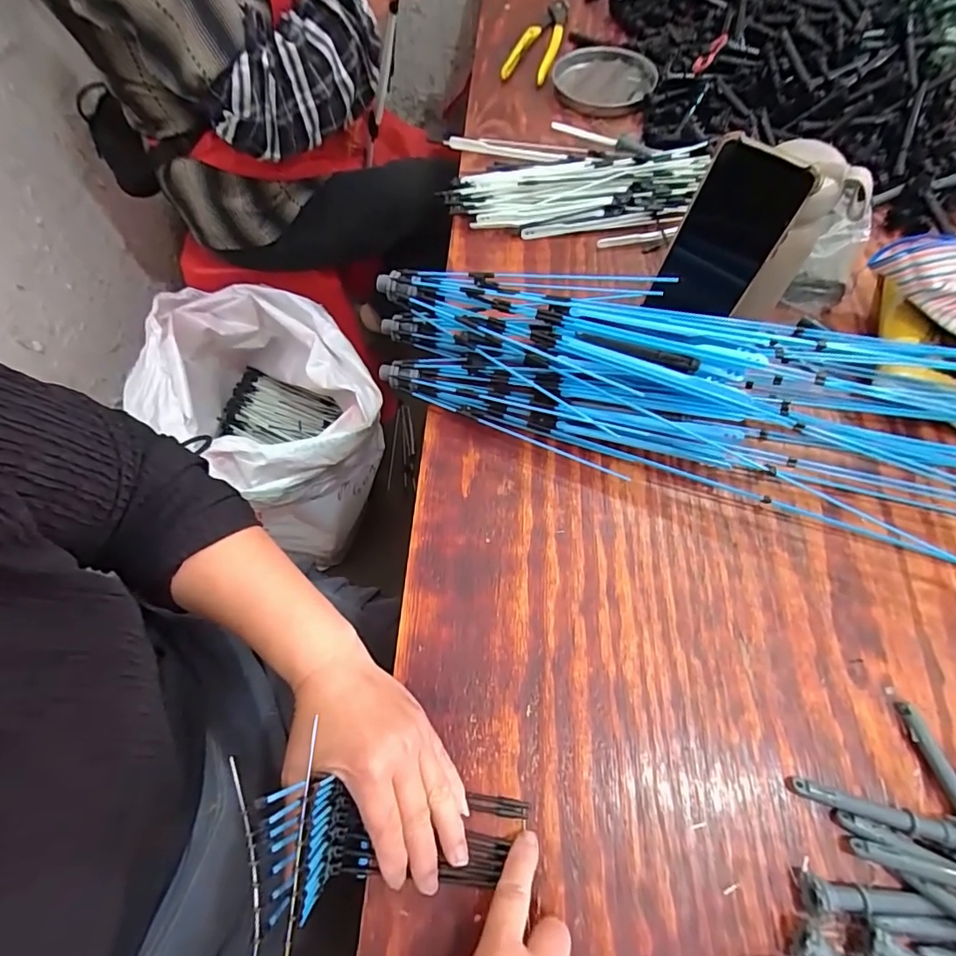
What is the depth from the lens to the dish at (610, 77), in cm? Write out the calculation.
Opposite edges: (550, 79), (658, 79)
Physical size parallel to the image plane ≈ 14.4 cm
Apparent size = 658 − 550 = 108 px
Focal length ≈ 500 px
Depth = focal length × physical size ÷ apparent size = 500 × 14.4 ÷ 108 = 66.7 cm
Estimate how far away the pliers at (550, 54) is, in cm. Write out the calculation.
Opposite edges: (564, 0), (502, 82)
Physical size parallel to the image plane ≈ 14.3 cm
Apparent size = √((564 − 502)² + (82 − 0)²) = 103 px
Depth = focal length × physical size ÷ apparent size = 500 × 14.3 ÷ 103 = 69.4 cm
